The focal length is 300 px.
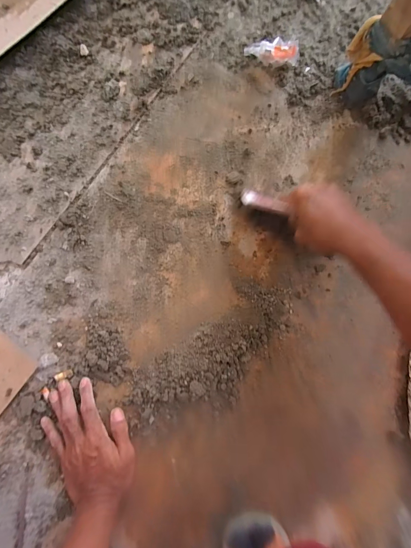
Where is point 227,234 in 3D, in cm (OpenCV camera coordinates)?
(3.9, -7.2, 54.2)

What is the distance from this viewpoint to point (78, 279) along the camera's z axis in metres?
0.510

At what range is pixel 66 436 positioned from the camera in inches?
17.36

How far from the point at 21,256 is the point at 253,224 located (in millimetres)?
410

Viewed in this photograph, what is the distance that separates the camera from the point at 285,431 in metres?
0.492

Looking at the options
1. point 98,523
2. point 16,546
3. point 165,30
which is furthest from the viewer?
point 165,30

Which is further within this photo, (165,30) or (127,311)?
(165,30)

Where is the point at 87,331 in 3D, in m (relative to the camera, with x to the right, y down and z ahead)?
(-0.196, 0.096, 0.497)

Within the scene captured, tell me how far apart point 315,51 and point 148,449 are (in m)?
0.820

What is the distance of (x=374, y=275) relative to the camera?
33.4 centimetres

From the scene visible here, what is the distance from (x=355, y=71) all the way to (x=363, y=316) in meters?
0.450

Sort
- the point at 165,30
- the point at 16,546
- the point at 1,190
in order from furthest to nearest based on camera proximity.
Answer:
the point at 165,30 → the point at 1,190 → the point at 16,546

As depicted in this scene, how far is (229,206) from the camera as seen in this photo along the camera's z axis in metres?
0.550

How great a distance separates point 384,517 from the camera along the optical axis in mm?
476

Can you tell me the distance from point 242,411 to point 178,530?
19.9 centimetres

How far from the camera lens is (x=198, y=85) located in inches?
23.12

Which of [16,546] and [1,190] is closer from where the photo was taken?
[16,546]

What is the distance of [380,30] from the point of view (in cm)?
48.8

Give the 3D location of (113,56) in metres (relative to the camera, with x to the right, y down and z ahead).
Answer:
(-0.181, -0.429, 0.587)

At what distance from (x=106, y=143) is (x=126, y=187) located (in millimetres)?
96

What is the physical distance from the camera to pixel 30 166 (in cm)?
53.8

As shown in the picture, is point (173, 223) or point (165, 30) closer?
point (173, 223)

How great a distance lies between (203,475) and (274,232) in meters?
0.420
